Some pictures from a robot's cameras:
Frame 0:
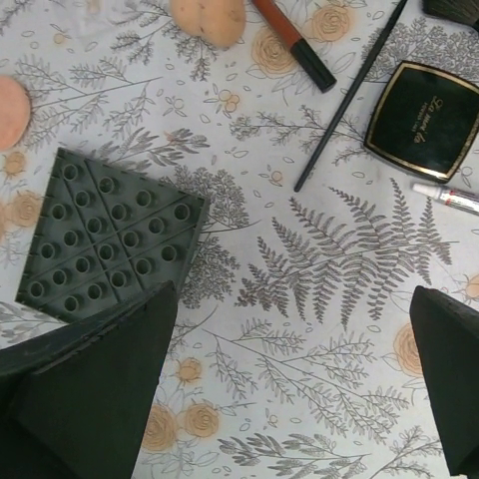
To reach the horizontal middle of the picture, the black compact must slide left.
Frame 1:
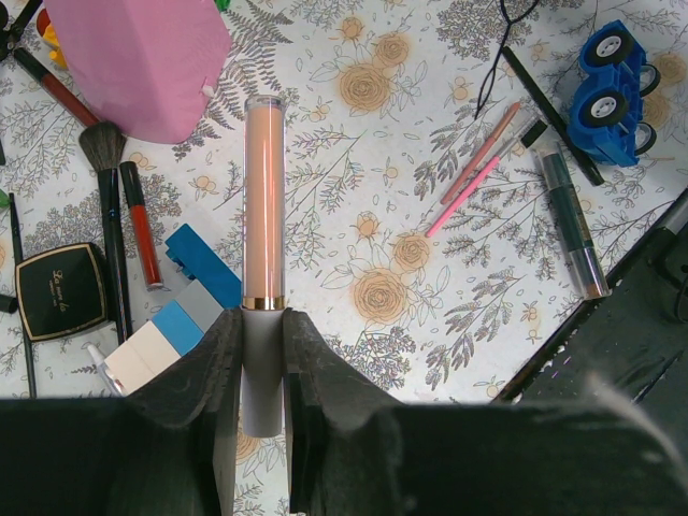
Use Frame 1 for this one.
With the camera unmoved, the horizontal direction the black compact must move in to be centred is right.
